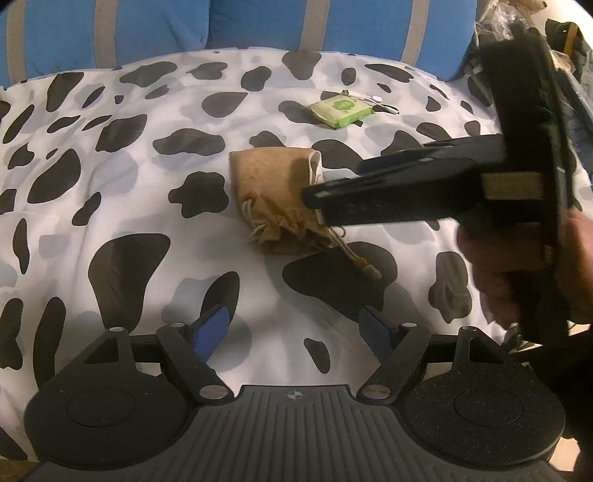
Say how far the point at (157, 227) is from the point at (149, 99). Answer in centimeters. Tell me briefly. As the crow flies, the point at (157, 227) to the point at (149, 99) is 21.5 cm.
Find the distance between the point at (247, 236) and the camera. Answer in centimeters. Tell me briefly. Seen from the camera, the point at (247, 236) lies at a depth of 23.7 cm.
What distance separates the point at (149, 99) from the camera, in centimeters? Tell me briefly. The point at (149, 99) has a depth from the camera of 30.4 cm.
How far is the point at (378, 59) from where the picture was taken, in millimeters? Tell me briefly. The point at (378, 59) sits 457 mm from the camera.
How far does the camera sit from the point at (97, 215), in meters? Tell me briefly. The estimated depth of the point at (97, 215) from the camera is 0.212 m.
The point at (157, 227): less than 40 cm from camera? yes
